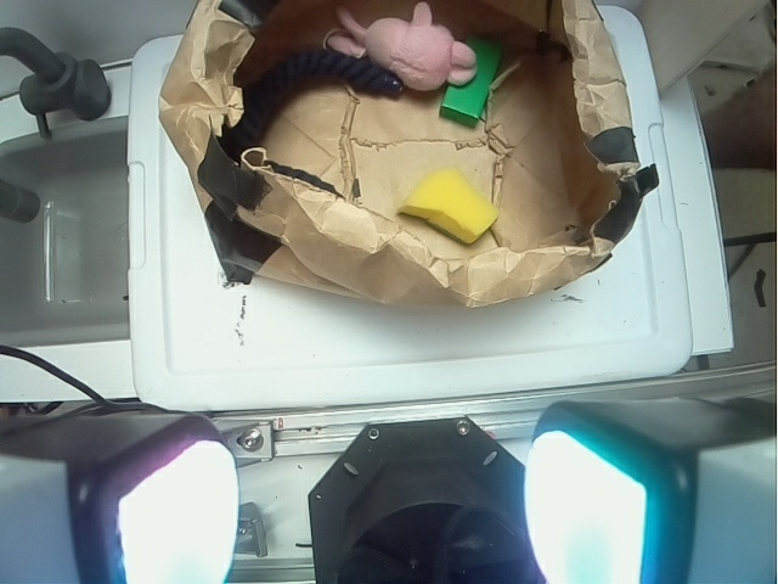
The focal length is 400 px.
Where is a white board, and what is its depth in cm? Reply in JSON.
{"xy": [401, 347], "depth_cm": 28.8}
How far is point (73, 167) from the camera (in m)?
0.372
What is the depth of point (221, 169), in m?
0.186
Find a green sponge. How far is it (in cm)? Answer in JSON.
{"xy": [473, 82], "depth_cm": 28.4}
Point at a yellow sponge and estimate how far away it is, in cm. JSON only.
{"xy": [450, 205], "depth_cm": 27.1}
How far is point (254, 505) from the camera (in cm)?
29.2
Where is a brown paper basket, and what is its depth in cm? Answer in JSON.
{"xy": [366, 260], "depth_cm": 18.8}
